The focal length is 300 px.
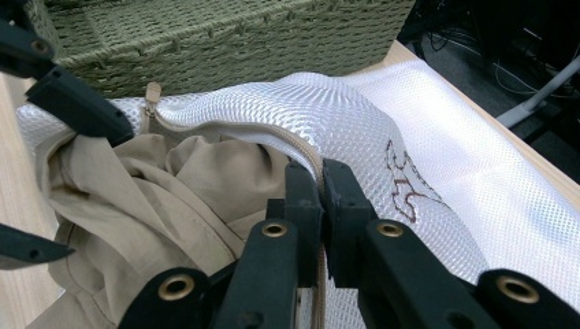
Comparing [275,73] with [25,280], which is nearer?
[25,280]

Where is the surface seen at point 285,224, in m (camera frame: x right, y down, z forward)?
(-0.001, 0.015, 0.075)

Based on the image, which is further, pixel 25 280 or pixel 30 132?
pixel 25 280

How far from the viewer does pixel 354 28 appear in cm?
32.2

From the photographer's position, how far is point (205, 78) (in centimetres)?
25.9

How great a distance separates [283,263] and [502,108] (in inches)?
59.82

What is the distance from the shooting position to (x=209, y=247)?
116 millimetres

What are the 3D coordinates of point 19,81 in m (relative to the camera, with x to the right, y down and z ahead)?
(-0.282, -0.088, 0.310)

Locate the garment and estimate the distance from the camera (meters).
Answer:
(170, 199), 0.121 meters

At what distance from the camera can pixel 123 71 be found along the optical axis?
0.689 ft

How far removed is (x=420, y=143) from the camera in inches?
13.42

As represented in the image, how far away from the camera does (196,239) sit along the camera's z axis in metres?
0.115

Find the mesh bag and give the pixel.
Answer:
(383,137)

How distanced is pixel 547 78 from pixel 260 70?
160.3 cm

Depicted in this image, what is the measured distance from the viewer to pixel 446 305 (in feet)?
0.164

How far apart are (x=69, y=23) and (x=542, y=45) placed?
1745 mm

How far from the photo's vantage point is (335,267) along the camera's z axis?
0.080 metres

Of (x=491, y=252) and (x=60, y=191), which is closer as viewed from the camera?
(x=60, y=191)

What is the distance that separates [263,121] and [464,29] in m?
1.684
